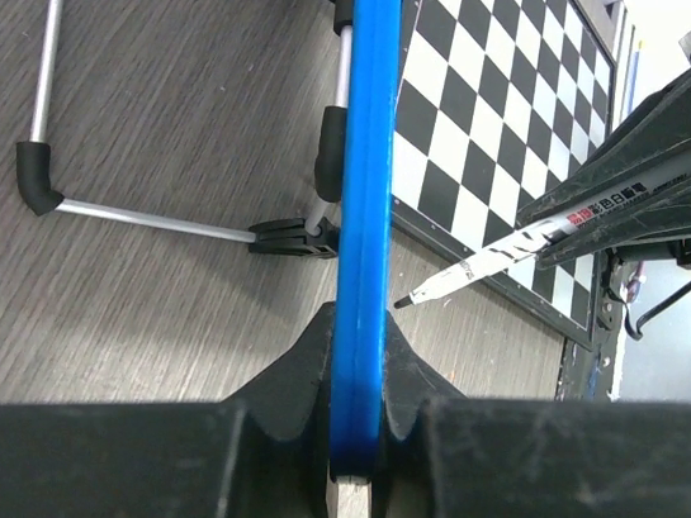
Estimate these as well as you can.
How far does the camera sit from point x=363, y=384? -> 7.2 centimeters
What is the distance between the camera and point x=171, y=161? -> 23.6 centimeters
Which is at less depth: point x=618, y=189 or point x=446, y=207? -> Point x=618, y=189
